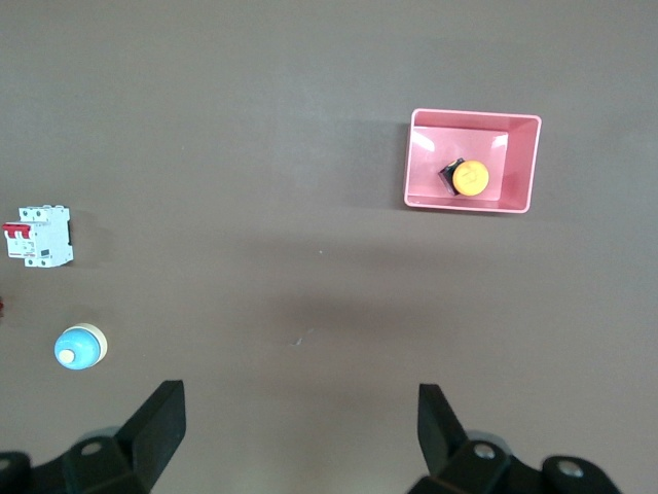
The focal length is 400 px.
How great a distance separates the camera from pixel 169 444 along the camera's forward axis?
13.5cm

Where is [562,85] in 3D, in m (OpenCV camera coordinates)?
(0.291, -0.205, 0.496)

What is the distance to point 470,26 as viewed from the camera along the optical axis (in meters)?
0.488

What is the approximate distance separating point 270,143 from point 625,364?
58.0 centimetres

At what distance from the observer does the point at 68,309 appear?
57.2 cm

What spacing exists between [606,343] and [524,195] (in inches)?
10.56

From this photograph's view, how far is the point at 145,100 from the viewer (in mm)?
517

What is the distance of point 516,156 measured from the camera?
48.5 centimetres

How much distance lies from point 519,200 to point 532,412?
0.320m

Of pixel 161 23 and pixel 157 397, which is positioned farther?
pixel 161 23

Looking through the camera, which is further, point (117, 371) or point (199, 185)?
point (117, 371)

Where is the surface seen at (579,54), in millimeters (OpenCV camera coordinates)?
(307, -241, 489)

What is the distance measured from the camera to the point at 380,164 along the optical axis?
52.1 cm

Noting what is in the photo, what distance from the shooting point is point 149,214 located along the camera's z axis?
21.38 inches

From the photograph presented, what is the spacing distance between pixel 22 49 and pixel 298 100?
1.193 feet

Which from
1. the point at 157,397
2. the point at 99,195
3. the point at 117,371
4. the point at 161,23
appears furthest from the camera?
the point at 117,371

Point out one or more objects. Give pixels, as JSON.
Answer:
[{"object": "pink bin", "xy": [416, 170]}]

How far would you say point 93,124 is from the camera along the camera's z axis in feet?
1.720
